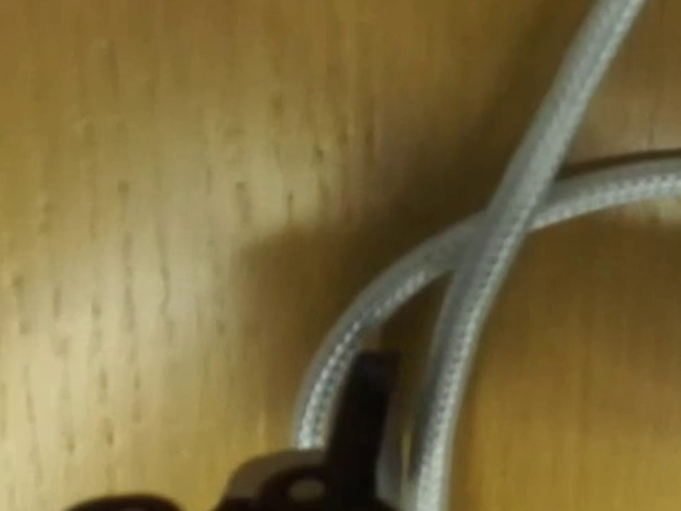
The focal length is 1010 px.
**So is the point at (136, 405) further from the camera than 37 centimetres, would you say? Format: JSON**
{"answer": false}

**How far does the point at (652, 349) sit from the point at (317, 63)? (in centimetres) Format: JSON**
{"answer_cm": 7.1}

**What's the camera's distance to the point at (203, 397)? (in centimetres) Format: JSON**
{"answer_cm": 16.9}

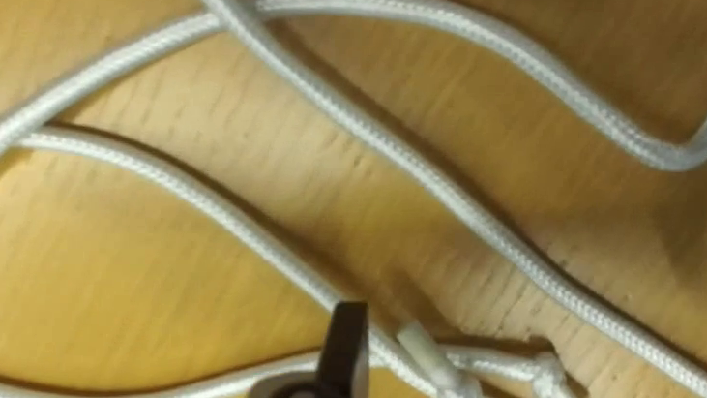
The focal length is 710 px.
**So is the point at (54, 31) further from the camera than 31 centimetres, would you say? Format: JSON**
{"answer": false}

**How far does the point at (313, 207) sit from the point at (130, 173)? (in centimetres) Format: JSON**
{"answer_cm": 4.6}

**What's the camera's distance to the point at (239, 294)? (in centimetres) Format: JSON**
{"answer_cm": 19.0}

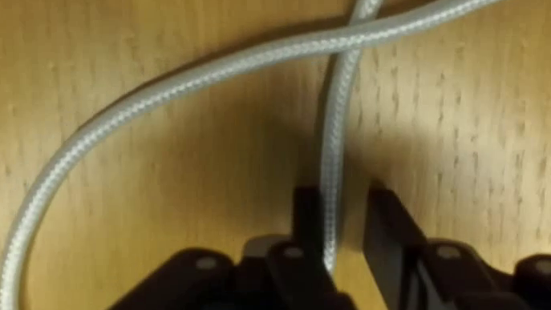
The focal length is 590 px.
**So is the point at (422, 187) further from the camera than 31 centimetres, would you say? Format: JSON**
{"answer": false}

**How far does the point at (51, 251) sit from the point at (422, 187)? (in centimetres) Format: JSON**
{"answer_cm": 11.0}

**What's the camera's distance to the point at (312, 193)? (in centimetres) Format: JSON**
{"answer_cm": 16.4}

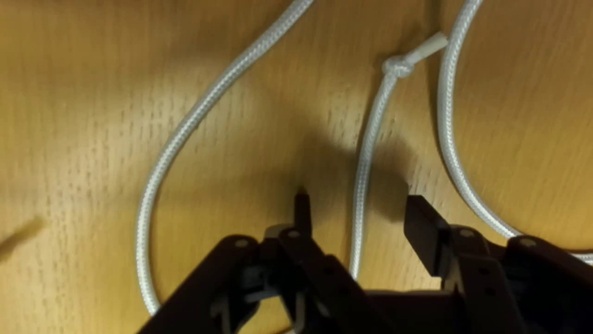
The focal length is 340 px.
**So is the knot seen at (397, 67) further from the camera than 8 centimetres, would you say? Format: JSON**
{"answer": true}

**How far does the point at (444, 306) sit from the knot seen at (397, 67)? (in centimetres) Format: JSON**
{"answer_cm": 10.3}

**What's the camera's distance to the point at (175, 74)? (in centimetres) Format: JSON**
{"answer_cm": 14.6}

